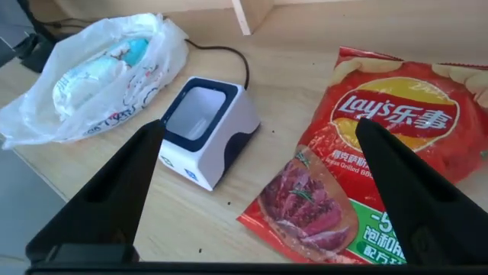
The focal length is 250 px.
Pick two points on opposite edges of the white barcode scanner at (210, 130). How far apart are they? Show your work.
Real span ≈ 10.7 cm
Edge pixels: (171, 103), (240, 151)
Apparent span = sqrt((240 - 171)^2 + (151 - 103)^2) = 84 px
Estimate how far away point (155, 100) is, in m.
0.449
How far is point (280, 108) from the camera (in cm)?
34.1
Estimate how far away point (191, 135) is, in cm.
27.9
